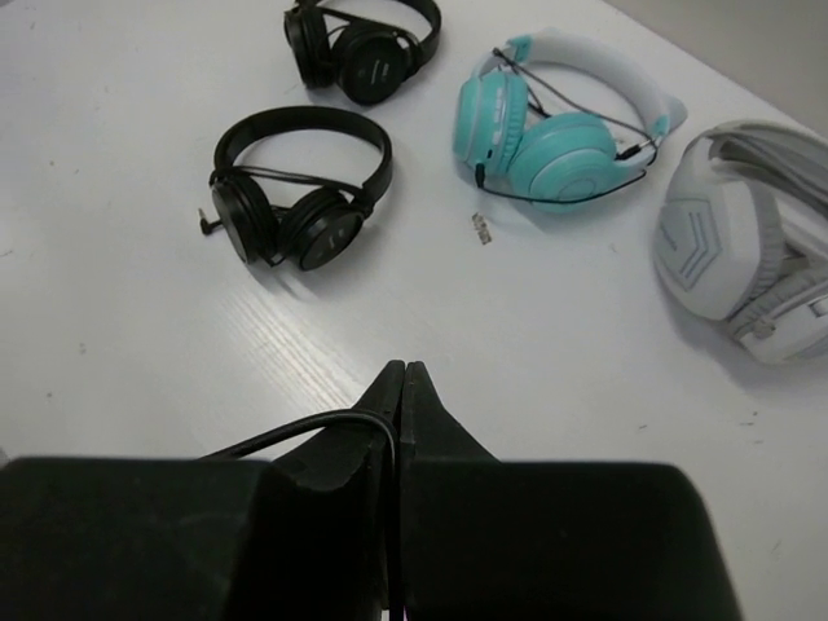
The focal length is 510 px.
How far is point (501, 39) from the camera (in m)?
0.524
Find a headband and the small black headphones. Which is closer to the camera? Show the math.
Headband: at (277, 122), depth ≈ 46.2 cm
Small black headphones: at (305, 233), depth ≈ 36.8 cm
Comparison: 36.8 < 46.2
Closer to the camera: small black headphones
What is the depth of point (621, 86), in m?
0.489
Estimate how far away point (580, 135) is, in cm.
38.5
